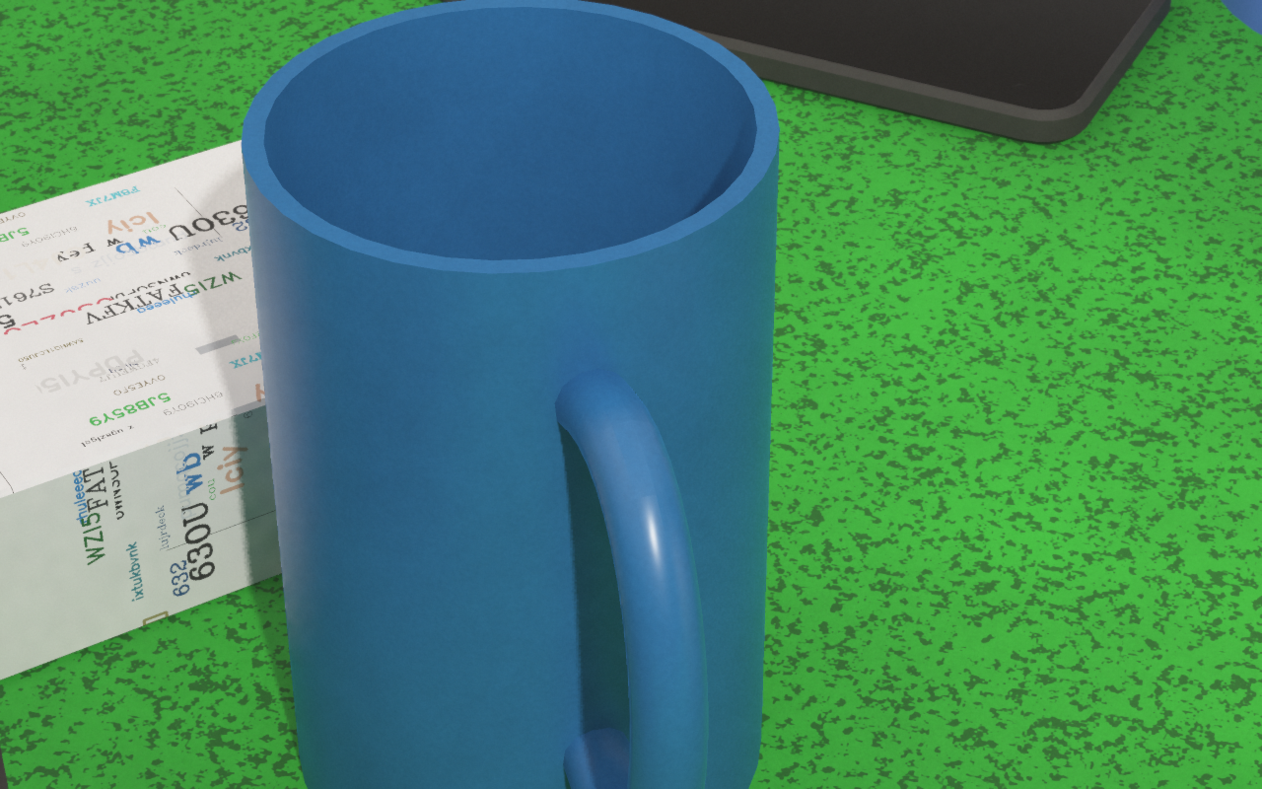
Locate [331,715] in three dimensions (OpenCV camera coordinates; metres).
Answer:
(-0.043, 0.047, 0.426)

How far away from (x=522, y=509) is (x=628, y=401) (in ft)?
0.092

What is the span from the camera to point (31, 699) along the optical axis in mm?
466

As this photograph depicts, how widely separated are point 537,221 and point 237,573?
8.6 centimetres

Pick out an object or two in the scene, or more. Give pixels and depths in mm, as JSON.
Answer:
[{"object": "mug", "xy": [516, 394], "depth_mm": 376}]

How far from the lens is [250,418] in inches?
18.46

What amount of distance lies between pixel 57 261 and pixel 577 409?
6.40 inches

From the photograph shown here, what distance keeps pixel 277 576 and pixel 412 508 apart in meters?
0.106

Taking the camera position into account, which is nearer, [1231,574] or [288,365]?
[288,365]

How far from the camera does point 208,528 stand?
18.73 inches

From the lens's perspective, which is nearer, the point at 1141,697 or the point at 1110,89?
the point at 1141,697

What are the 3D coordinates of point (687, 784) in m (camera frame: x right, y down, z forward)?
(0.007, 0.049, 0.372)

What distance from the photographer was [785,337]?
1.792 ft

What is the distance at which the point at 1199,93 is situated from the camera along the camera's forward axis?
0.619 m

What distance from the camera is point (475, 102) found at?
0.429 metres

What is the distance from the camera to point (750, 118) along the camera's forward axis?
1.314 feet

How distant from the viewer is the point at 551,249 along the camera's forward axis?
0.445 metres

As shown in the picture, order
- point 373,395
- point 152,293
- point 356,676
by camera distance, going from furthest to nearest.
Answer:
point 152,293 > point 356,676 > point 373,395
